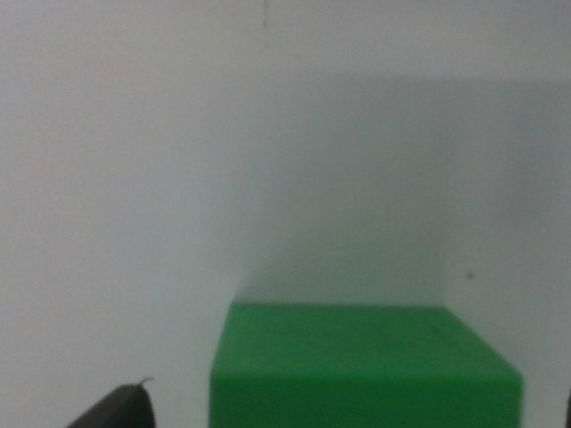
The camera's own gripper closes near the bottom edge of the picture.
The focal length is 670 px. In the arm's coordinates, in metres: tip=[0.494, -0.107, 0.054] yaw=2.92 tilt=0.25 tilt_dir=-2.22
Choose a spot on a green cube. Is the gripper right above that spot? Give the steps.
Green cube: pixel (365, 415)
Where the gripper would land: (366, 423)
Offset right in the picture: about -0.001 m
Offset up in the picture: about 0.005 m
Picture right, in the arm's axes = (cos(yaw), sin(yaw)) = (cos(2.92), sin(2.92)) = (-0.976, 0.220)
Picture up, in the arm's axes = (-sin(yaw), cos(yaw)) = (-0.220, -0.976)
Move = offset right * picture right + offset up * picture up = -0.001 * (-0.976, 0.220) + 0.005 * (-0.220, -0.976) = (0.000, -0.005) m
Goal = tip + move = (0.494, -0.107) + (0.000, -0.005) = (0.494, -0.112) m
Distance to move = sqrt(0.000^2 + (-0.005)^2) = 0.005 m
Lined up (within 0.02 m)? 0.005 < 0.02, so yes
